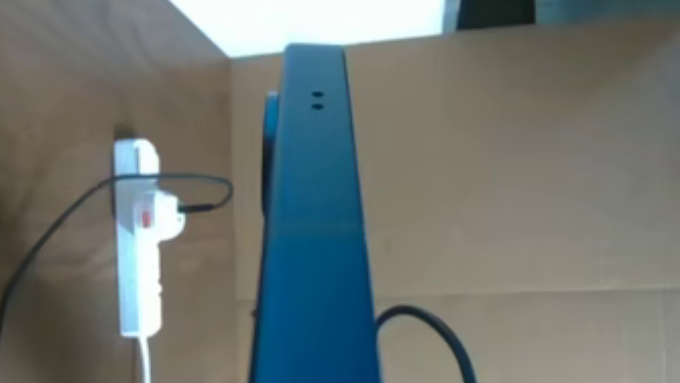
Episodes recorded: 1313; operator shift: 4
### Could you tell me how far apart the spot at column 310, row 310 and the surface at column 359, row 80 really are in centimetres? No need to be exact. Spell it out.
one hundred one centimetres

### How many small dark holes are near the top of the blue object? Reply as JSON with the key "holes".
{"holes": 2}

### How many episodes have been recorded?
1313 episodes

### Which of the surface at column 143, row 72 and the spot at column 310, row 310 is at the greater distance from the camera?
the surface at column 143, row 72

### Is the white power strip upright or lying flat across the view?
Upright in the view

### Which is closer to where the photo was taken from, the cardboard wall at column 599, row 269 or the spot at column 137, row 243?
the spot at column 137, row 243

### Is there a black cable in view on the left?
Yes, a black cable runs across the left side.

